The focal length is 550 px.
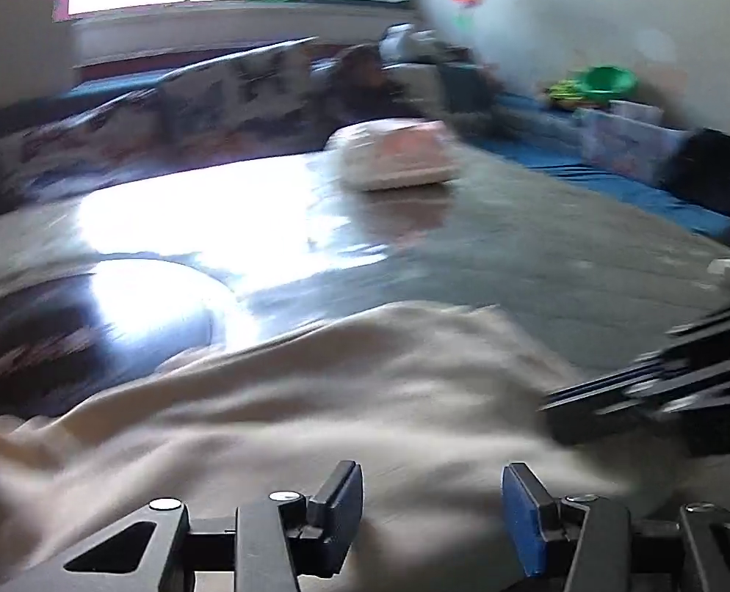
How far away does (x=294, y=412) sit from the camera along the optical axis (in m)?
0.222

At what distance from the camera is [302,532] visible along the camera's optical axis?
0.100 meters

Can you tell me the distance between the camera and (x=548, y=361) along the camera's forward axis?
0.257 metres

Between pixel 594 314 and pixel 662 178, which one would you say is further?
pixel 662 178

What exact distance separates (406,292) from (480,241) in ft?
0.389

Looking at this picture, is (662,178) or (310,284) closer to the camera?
(310,284)

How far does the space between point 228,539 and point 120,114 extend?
1879mm

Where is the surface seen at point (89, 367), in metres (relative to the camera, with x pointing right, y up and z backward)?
(-0.161, -0.038, -0.286)

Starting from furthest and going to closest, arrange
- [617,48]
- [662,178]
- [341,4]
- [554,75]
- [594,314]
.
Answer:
[341,4] → [554,75] → [617,48] → [662,178] → [594,314]

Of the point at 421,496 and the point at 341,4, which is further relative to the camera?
the point at 341,4

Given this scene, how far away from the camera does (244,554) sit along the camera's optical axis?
8.0 centimetres

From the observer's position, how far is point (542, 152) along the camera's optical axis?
226.5 centimetres

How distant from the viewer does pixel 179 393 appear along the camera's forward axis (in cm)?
23.2

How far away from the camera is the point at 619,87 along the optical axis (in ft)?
6.702

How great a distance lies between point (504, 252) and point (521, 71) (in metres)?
2.523

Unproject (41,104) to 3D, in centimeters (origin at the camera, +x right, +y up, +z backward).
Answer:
(-112.6, 67.1, -155.4)

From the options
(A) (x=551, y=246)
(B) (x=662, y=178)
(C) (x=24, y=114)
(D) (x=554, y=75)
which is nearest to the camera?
(A) (x=551, y=246)

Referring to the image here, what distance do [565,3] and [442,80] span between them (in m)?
0.730

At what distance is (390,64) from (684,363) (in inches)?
97.16

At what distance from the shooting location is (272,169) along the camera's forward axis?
0.649m

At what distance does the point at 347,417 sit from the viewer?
0.216 m

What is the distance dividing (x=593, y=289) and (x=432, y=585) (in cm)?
29.2

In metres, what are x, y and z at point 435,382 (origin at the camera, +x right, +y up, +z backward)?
(0.031, -0.038, -0.235)
